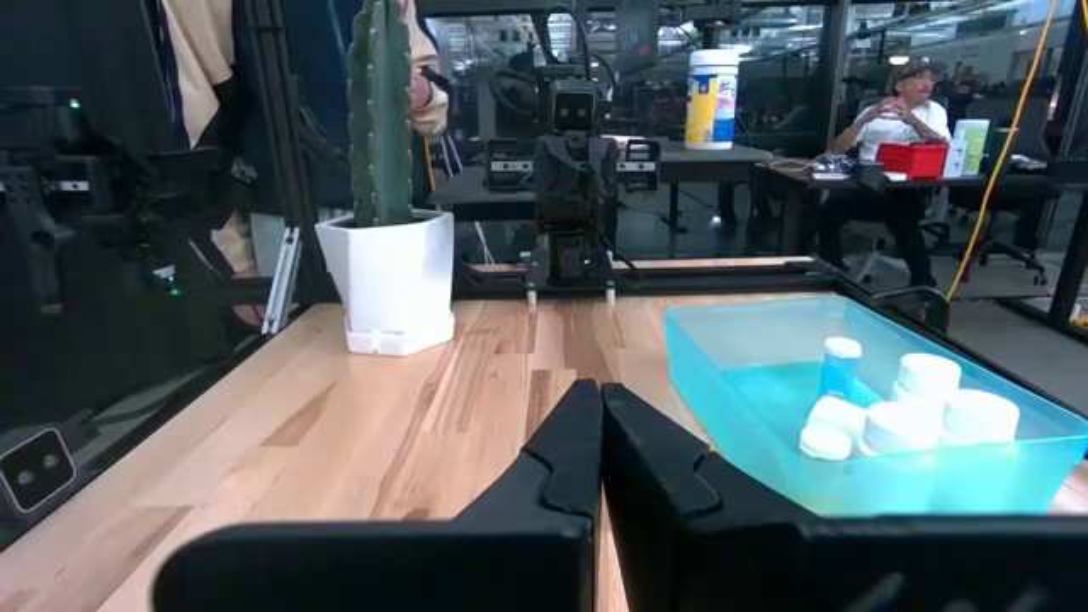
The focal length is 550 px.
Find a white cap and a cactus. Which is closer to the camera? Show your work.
White cap: at (825, 442), depth ~ 31.9 cm
Cactus: at (379, 51), depth ~ 53.6 cm
Comparison: 31.9 < 53.6
Closer to the camera: white cap
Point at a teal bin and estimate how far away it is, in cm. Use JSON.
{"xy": [745, 347], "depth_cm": 55.2}
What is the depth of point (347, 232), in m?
0.560
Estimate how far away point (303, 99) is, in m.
0.730
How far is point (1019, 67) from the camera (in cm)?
310.4
